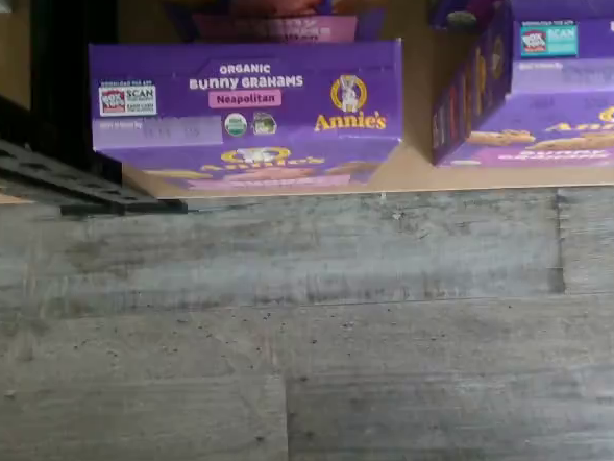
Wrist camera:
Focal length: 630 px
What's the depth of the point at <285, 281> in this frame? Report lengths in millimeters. ~543 mm
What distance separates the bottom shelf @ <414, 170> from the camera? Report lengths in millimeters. ~476 mm
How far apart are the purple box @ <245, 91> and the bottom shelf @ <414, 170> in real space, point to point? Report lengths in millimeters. ~228 mm
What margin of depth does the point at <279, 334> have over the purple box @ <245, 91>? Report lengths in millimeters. ~264 mm
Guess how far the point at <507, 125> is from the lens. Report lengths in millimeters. ~329 mm
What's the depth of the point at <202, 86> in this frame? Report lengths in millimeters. ~276 mm
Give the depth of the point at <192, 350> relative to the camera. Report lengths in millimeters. ~541 mm
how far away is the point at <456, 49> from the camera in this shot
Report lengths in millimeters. ~480 mm
